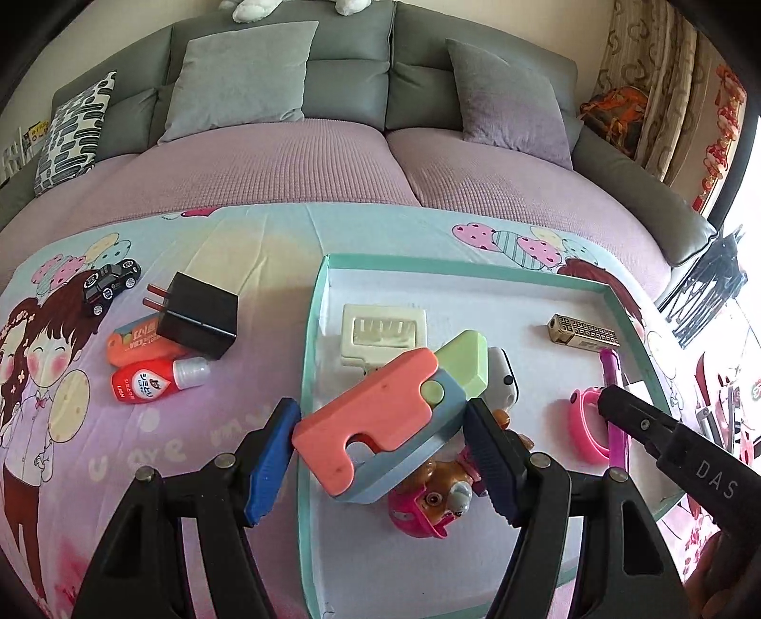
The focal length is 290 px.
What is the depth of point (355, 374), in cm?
18.2
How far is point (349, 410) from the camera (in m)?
0.107
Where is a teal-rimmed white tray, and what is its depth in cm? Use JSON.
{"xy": [312, 343], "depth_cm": 16.8}
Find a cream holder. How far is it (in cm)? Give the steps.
Position in the image: (383, 334)
Edge pixels: (340, 337), (426, 340)
Size in the image = sqrt((426 - 340)**2 + (340 - 337)**2) = 86 px
Physical size ~ 5.1 cm
Distance = focal length * physical size / size in the image = 290 * 5.1 / 86 = 17.2 cm
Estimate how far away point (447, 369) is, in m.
0.126
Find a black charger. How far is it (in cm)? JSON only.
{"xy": [198, 314], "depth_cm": 15.6}
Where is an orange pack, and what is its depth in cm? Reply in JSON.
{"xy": [138, 341], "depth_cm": 15.4}
